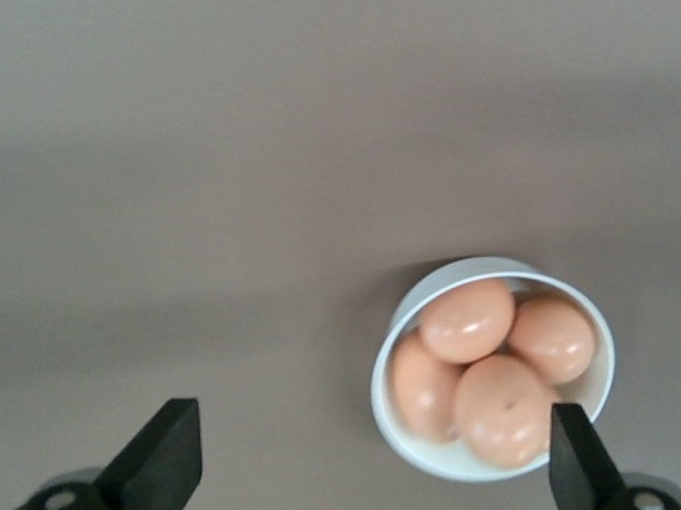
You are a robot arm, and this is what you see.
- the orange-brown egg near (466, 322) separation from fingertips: 11.6 centimetres
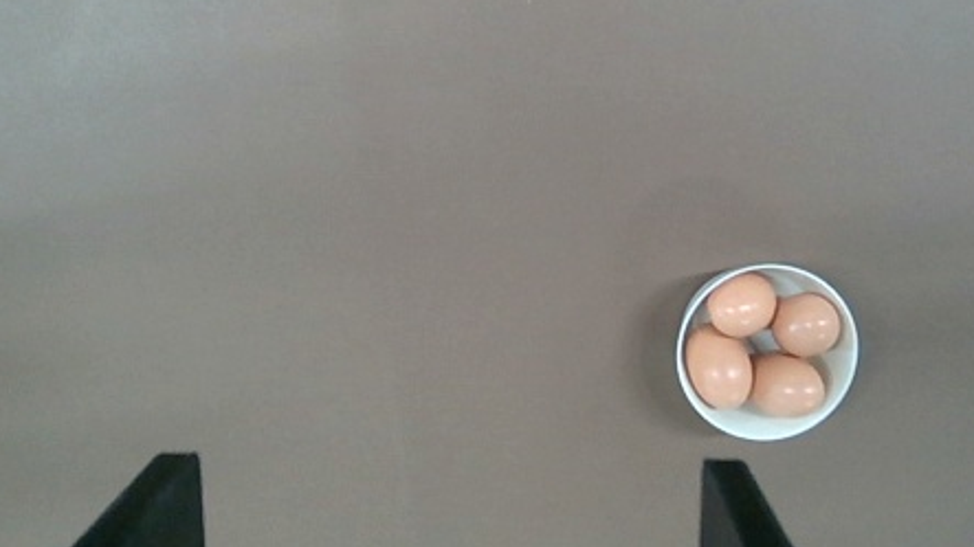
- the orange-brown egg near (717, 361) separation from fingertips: 41.6 centimetres
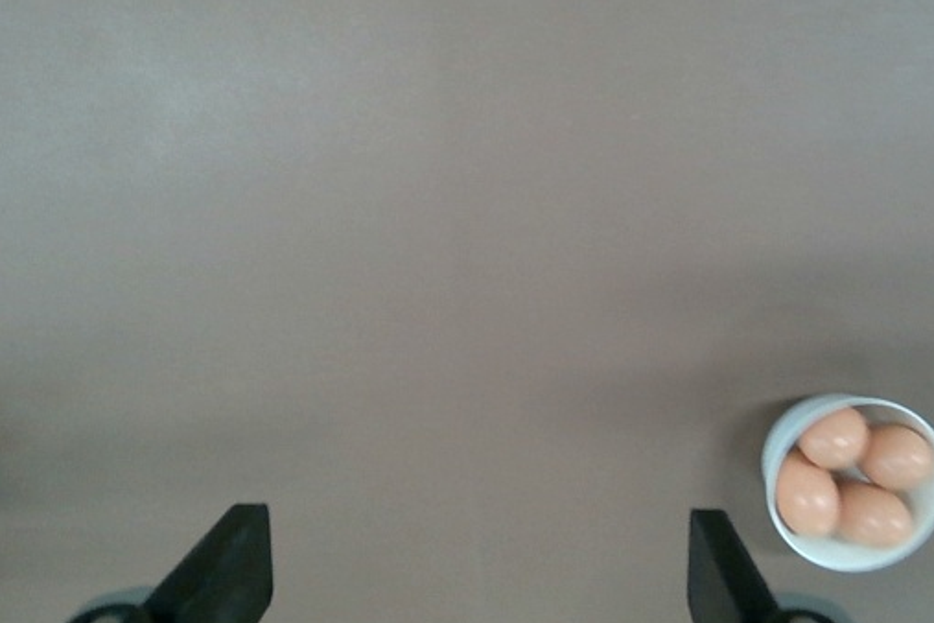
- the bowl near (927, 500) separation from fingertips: 42.0 centimetres
